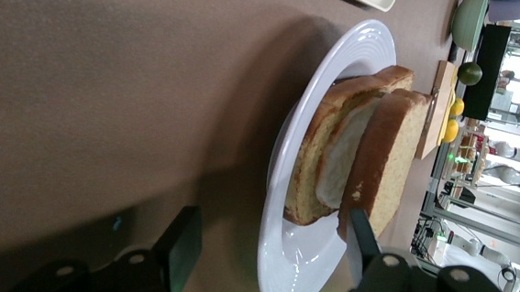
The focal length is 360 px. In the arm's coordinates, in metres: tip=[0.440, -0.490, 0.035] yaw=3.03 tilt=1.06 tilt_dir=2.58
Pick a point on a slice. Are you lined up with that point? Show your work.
Slice: at (388, 145)
Where the gripper would land if lowered vertically: (204, 200)
Error right in the picture ≈ 0.074 m
Error up in the picture ≈ 0.016 m
Picture right, in the arm's axes = (cos(yaw), sin(yaw)) = (cos(3.03), sin(3.03)) = (-0.994, 0.111)
Picture up, in the arm's axes = (-sin(yaw), cos(yaw)) = (-0.111, -0.994)
Move = error right × picture right + error up × picture up = 0.074 × (-0.994, 0.111) + 0.016 × (-0.111, -0.994) = (-0.075, -0.008) m
Target = tip + move = (0.440, -0.490) + (-0.075, -0.008) = (0.365, -0.498) m
Length of the move = √((-0.075)² + (-0.008)²) = 0.075 m
Lined up (within 0.02 m)? 0.075 ≥ 0.02, so no
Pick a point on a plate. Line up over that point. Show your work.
Plate: at (298, 257)
Where the gripper would land if lowered vertically: (204, 200)
Error right in the picture ≈ 0.053 m
Error up in the picture ≈ -0.085 m
Picture right, in the arm's axes = (cos(yaw), sin(yaw)) = (cos(3.03), sin(3.03)) = (-0.994, 0.111)
Picture up, in the arm's axes = (-sin(yaw), cos(yaw)) = (-0.111, -0.994)
Move = error right × picture right + error up × picture up = 0.053 × (-0.994, 0.111) + (-0.085) × (-0.111, -0.994) = (-0.043, 0.090) m
Target = tip + move = (0.440, -0.490) + (-0.043, 0.090) = (0.397, -0.400) m
Length of the move = √((-0.043)² + 0.090²) = 0.100 m
Already lined up (within 0.02 m)? 0.100 ≥ 0.02, so no
